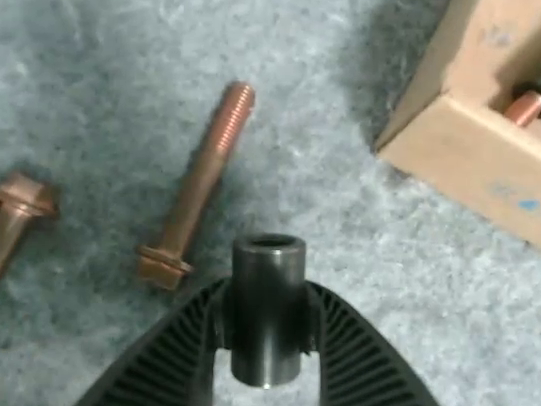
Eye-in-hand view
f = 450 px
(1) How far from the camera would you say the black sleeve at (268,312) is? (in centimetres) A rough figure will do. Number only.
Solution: 11
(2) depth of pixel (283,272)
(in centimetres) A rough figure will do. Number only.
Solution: 11
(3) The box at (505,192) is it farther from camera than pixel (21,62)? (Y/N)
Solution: N.
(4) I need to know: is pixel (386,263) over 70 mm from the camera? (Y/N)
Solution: Y.
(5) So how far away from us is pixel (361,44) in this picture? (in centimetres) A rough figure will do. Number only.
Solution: 17
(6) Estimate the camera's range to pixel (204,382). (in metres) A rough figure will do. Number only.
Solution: 0.09
